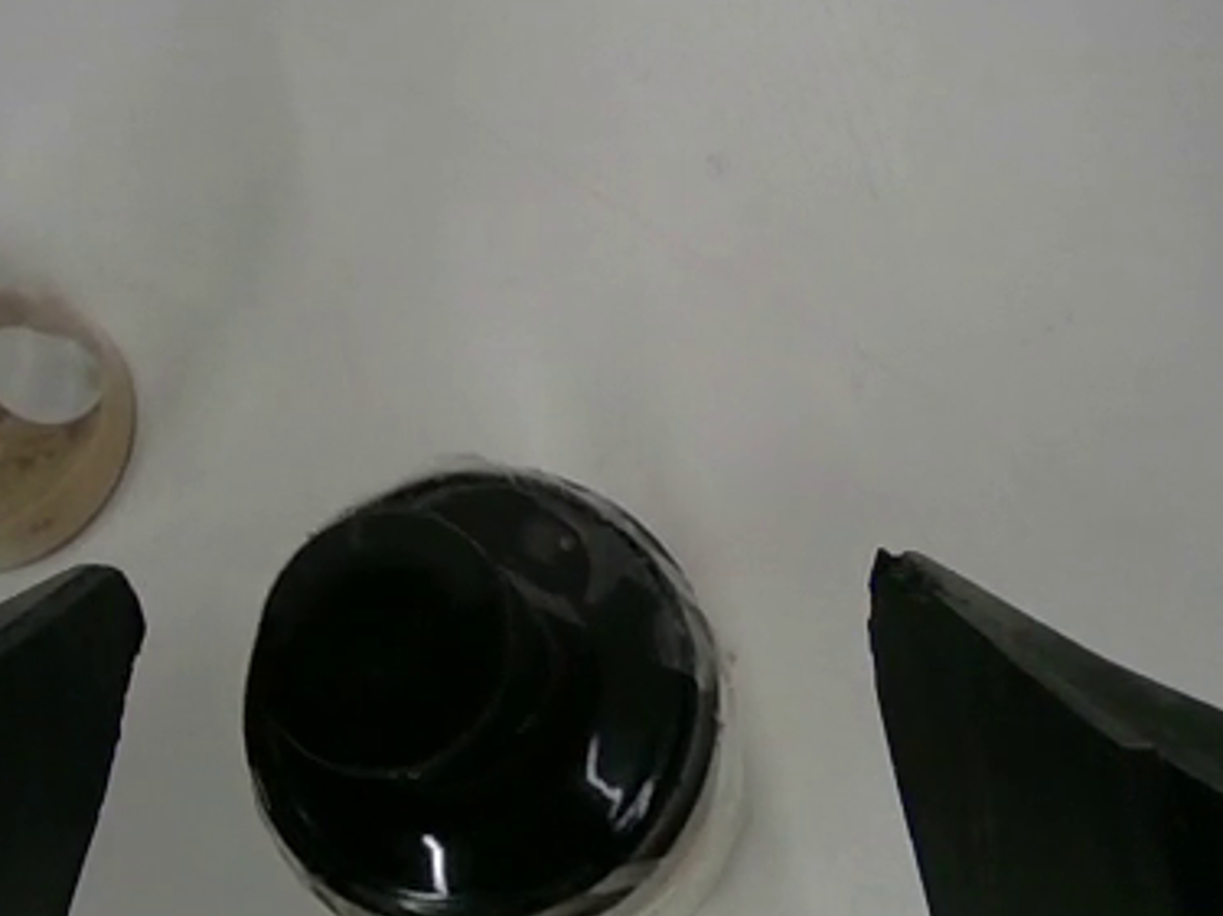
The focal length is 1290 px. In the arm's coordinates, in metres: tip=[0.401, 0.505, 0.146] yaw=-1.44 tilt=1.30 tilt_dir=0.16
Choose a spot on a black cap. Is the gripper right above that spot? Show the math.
Black cap: pixel (484, 709)
Where the gripper would land: (499, 589)
Gap right in the picture ~ 0.003 m
Gap up in the picture ~ -0.018 m
Picture right, in the arm's axes = (cos(yaw), sin(yaw)) = (cos(-1.44), sin(-1.44)) = (0.130, -0.991)
Picture up, in the arm's axes = (-sin(yaw), cos(yaw)) = (0.991, 0.130)
Move = gap right * picture right + gap up * picture up = 0.003 * (0.130, -0.991) + (-0.018) * (0.991, 0.130) = (-0.017, -0.005) m
New position = tip + move = (0.401, 0.505) + (-0.017, -0.005) = (0.384, 0.500) m
Length of the move = sqrt((-0.017)**2 + (-0.005)**2) = 0.018 m
Lined up (within 0.02 m)? 0.018 < 0.02, so yes
